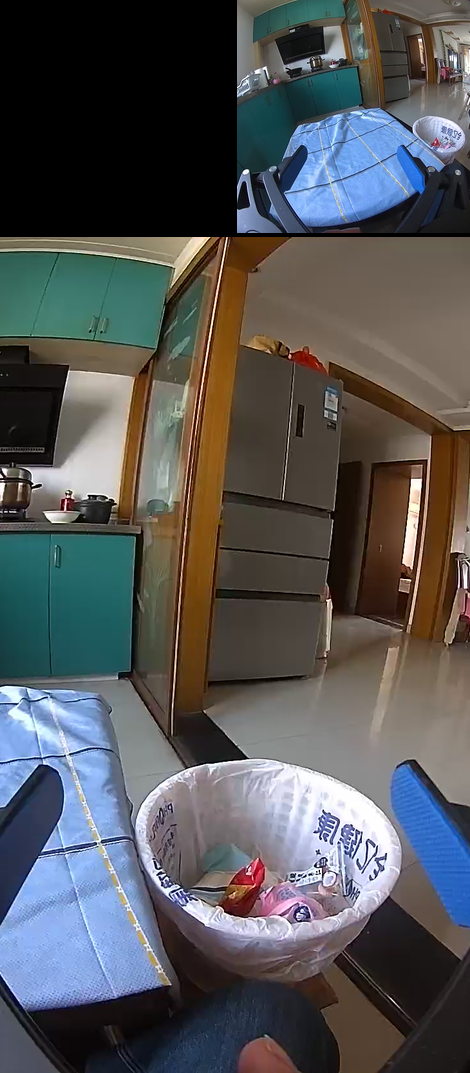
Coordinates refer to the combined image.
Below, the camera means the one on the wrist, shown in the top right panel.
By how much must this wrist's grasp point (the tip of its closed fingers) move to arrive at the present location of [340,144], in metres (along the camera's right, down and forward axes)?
(-0.049, 0.075, 0.288)

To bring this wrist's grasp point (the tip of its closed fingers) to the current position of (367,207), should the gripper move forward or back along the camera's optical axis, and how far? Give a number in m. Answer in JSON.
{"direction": "forward", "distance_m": 0.057}

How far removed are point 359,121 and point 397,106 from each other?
60.27 inches

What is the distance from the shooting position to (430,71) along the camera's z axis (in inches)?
126.22

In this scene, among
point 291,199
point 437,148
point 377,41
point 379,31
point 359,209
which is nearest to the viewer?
point 359,209

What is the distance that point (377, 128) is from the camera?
19.01 inches

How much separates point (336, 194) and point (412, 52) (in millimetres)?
5396

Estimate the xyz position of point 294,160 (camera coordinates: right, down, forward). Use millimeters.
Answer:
(-51, 38, 80)

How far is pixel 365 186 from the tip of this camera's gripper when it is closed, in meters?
0.189

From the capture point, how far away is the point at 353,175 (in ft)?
0.927

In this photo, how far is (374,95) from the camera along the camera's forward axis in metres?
1.544

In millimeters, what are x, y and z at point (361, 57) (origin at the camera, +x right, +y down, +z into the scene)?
(126, -949, 1610)

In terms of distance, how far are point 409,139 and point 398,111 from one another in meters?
1.440

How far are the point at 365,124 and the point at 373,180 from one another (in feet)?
0.985

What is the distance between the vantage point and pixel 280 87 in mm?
1297

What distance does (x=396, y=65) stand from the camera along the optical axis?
1.808 meters

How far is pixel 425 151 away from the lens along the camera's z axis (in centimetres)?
30.1

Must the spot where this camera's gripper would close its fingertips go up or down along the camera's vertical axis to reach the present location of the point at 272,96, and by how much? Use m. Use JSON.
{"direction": "up", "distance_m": 0.262}

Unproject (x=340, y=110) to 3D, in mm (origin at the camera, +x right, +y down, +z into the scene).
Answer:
(-245, -102, 1986)

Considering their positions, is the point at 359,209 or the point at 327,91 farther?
the point at 327,91

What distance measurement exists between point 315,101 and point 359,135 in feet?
5.003

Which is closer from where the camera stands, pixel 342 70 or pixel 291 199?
pixel 291 199

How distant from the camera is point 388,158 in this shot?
0.318 m

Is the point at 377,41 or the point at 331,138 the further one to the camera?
the point at 377,41

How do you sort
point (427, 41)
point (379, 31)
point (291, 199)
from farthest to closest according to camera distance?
point (427, 41), point (379, 31), point (291, 199)

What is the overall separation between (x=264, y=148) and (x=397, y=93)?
2255mm

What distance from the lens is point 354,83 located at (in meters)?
1.883
